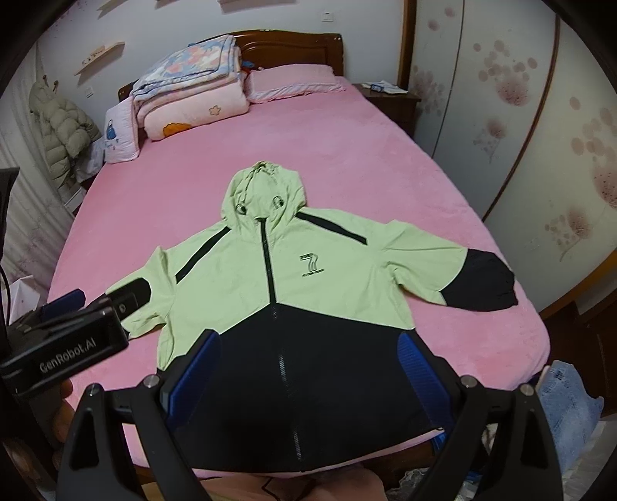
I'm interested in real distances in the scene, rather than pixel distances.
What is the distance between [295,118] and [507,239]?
4.565ft

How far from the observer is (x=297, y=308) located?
496 millimetres

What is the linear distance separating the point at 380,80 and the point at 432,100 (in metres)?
0.520

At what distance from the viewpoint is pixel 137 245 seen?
24.76 inches

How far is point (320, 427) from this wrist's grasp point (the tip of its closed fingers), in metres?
0.330

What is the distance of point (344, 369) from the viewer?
40.7cm

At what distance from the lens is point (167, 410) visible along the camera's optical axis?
2.39 inches

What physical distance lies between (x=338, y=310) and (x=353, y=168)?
0.520 meters

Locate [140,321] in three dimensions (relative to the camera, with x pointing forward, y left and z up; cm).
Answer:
(46.6, 41.8, -13.7)

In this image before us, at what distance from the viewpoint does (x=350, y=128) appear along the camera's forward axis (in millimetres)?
949

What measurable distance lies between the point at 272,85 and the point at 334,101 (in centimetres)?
43.6

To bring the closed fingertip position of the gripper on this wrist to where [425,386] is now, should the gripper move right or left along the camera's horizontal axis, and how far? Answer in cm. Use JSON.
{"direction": "right", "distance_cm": 4.9}

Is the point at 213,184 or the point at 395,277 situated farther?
the point at 213,184

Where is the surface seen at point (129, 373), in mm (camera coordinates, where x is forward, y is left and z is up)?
(408, 441, -262)

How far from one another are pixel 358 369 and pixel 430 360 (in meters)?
0.354

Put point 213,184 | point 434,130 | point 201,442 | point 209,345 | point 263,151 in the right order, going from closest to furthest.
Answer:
point 209,345
point 201,442
point 213,184
point 263,151
point 434,130

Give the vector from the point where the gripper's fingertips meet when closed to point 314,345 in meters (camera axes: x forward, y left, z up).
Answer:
(0.311, -0.009, -0.117)

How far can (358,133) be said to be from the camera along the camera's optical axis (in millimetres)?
917

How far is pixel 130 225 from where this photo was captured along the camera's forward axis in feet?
2.242

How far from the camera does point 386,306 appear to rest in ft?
1.573

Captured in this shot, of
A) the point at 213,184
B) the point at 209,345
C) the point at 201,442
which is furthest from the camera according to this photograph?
the point at 213,184

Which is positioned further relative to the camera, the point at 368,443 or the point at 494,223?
the point at 494,223

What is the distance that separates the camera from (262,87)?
119.1cm

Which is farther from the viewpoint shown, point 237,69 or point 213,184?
point 237,69

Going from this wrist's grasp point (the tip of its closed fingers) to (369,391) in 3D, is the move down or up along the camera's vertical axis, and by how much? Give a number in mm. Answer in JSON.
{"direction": "down", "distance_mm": 192}

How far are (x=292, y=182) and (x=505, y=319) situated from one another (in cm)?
71.7

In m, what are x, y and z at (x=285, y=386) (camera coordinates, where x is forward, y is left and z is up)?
(0.393, 0.044, -0.221)
